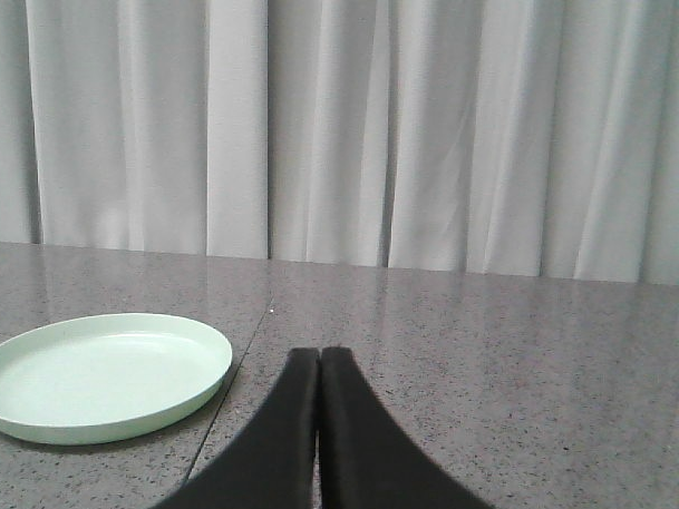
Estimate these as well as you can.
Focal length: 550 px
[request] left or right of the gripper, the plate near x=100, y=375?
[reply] To grasp the plate near x=100, y=375, the jaws have to slide left.
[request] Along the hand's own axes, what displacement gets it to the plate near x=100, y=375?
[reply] The TCP reaches the plate near x=100, y=375 after a tool-frame translation of 16.7 centimeters left, 17.8 centimeters down and 27.0 centimeters forward.
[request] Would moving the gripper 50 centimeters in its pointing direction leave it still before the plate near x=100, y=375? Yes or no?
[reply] no
